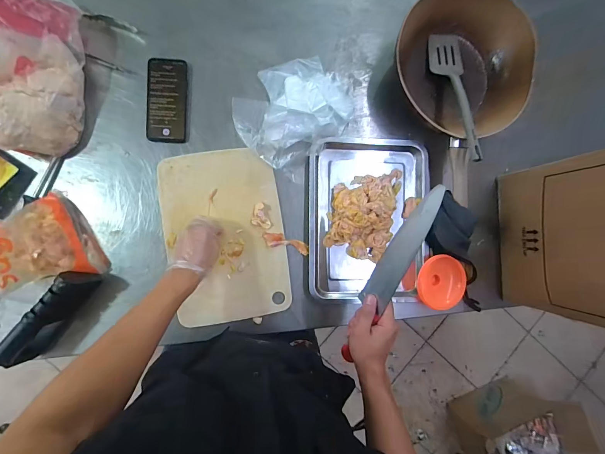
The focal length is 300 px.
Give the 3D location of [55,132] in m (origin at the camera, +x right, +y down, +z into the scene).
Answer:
(-0.449, -0.172, 0.548)

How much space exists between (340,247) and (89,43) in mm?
659

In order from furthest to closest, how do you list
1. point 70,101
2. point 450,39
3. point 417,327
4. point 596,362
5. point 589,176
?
point 596,362
point 417,327
point 450,39
point 70,101
point 589,176

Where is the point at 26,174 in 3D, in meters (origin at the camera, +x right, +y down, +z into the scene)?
(-0.548, -0.103, 0.597)

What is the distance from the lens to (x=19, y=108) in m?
0.528

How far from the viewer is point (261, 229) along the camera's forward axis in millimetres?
633

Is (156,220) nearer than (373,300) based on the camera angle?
No

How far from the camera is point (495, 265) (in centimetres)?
68.1

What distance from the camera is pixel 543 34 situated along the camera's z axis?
827 millimetres

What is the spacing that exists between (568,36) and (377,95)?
59.4 centimetres

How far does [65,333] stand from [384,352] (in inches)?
24.01

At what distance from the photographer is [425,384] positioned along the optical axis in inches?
57.87

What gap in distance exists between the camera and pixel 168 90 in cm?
61.9

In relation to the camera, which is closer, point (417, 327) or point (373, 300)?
point (373, 300)

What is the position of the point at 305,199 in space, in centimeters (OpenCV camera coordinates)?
(0.6, -5.9, 63.9)

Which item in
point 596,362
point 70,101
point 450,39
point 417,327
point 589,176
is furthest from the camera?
point 596,362

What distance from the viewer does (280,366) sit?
421 millimetres

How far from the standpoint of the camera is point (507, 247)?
2.154ft

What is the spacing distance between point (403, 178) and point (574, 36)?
647mm

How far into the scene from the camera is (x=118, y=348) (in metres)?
0.370

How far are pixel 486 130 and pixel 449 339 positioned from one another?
3.860 ft

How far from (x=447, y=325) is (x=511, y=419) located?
47.7cm
